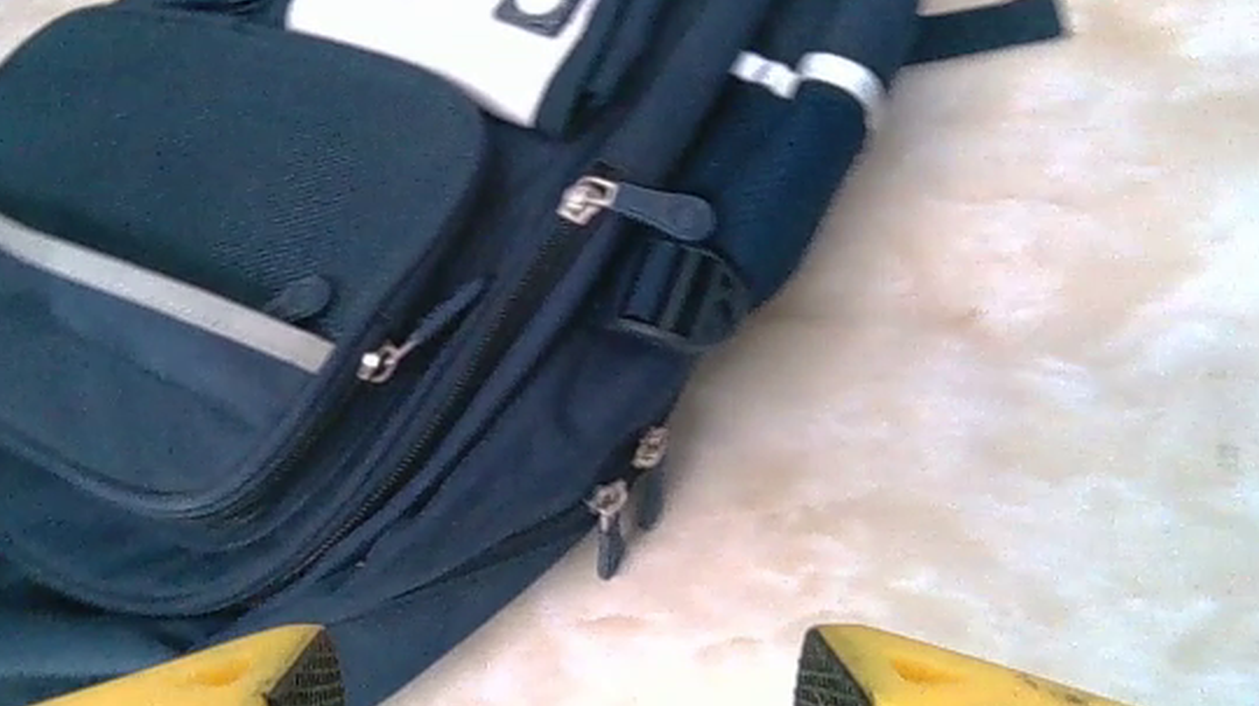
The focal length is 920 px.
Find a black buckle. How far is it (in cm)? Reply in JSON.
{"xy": [686, 304], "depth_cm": 24.5}
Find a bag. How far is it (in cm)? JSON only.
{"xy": [301, 292], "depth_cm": 25.2}
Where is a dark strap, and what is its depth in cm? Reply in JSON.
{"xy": [1017, 22], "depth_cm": 35.0}
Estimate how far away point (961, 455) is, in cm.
27.9
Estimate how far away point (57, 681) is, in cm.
27.3
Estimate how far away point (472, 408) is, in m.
0.242
